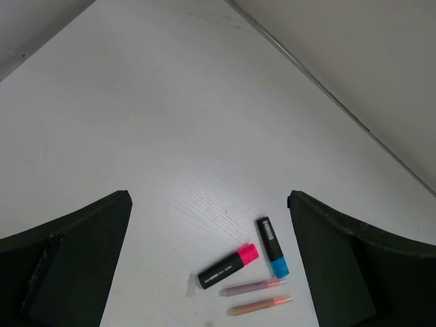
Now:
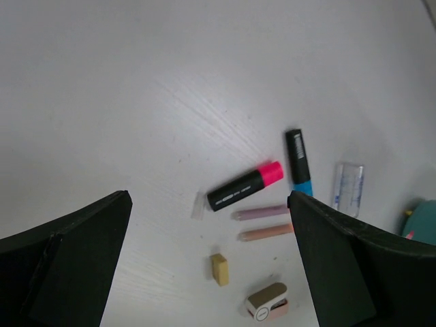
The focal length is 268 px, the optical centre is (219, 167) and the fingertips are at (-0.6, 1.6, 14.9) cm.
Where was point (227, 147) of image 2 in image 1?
[211, 236]
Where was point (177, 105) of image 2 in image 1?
[171, 209]
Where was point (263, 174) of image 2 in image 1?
[241, 255]
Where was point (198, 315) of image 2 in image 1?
out of view
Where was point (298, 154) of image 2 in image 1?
[269, 236]
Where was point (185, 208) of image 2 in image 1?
[181, 287]
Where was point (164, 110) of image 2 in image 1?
[161, 213]
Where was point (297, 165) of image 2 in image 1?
[269, 245]
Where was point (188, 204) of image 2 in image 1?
[183, 285]
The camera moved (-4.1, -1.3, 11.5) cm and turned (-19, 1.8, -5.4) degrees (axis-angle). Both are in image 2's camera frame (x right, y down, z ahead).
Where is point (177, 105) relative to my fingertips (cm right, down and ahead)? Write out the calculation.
Match in image 1: (171, 209)
Lens distortion: small
Without the rotation = (171, 209) rotated by (19, -1.8, 5.4) degrees = (162, 114)
Parallax in x = 162 - 177 = -15 px
Pixels from centre = 162 - 219 = -57 px
Depth = (focal length * move right - pixels from centre * move ahead) / parallax = (268 * (-4.1) - (-57) * 11.5) / (-15) = (-1098.8 - (-655.5)) / (-15) = -443.3 / (-15) = 29.6 cm
Right of the camera = (x - centre x) * depth / focal length = (177 - 219) * 29.6 / 268 = -4.6 cm
Down from the camera = (y - centre y) * depth / focal length = (105 - 167) * 29.6 / 268 = -6.8 cm
Offset = (right, down, depth) - fingertips = (-4.6, -6.8, 29.6) - (-0.6, 1.6, 14.9) = (-4.0, -8.4, 14.7) cm
Would closing now pinch that exact spot? no
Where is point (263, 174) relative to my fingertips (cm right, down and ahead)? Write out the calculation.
Match in image 1: (241, 255)
Lens distortion: small
Without the rotation = (241, 255) rotated by (19, -1.8, 5.4) degrees = (228, 164)
Parallax in x = 228 - 263 = -35 px
Pixels from centre = 228 - 219 = 9 px
Depth = (focal length * move right - pixels from centre * move ahead) / parallax = (268 * (-4.1) - 9 * 11.5) / (-35) = (-1098.8 - 103.5) / (-35) = -1202.3 / (-35) = 34.4 cm
Right of the camera = (x - centre x) * depth / focal length = (263 - 219) * 34.4 / 268 = 5.6 cm
Down from the camera = (y - centre y) * depth / focal length = (174 - 167) * 34.4 / 268 = 0.9 cm
Offset = (right, down, depth) - fingertips = (5.6, 0.9, 34.4) - (-0.6, 1.6, 14.9) = (6.2, -0.7, 19.5) cm
Would closing now pinch that exact spot? no
